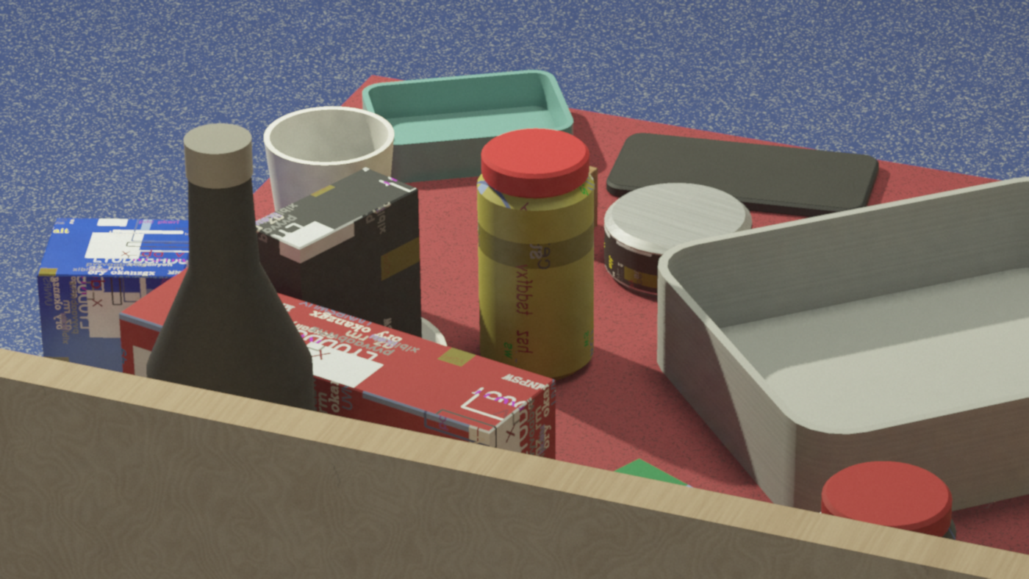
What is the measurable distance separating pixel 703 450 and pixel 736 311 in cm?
13.3

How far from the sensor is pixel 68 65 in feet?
14.38

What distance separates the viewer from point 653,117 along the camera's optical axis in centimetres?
424.9

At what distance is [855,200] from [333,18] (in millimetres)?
2315

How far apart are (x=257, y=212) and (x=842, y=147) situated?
2009mm

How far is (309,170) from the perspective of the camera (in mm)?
2057

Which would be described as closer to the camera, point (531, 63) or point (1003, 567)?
point (1003, 567)

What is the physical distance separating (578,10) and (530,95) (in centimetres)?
216.2

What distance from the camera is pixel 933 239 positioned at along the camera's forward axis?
2134 millimetres

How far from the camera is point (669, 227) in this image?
2.15 m

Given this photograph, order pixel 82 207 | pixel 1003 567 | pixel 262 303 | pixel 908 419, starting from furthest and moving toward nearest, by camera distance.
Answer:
pixel 82 207 → pixel 908 419 → pixel 262 303 → pixel 1003 567

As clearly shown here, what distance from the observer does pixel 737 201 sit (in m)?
2.17

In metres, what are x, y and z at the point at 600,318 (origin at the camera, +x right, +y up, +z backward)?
(0.048, -0.016, -2.124)

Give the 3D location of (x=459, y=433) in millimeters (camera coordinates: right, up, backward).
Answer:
(-26, -66, -1727)

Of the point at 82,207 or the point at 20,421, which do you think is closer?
the point at 20,421

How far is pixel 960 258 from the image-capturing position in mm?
2147

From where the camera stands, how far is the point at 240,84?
4.33 meters
